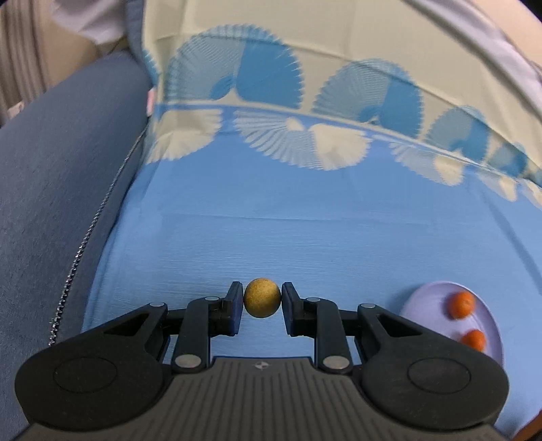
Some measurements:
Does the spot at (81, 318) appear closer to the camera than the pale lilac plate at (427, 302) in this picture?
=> Yes.
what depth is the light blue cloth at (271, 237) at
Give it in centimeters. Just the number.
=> 31.6
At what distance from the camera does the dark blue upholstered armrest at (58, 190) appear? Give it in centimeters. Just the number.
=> 18.8
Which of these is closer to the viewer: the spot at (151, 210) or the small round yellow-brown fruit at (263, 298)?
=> small round yellow-brown fruit at (263, 298)
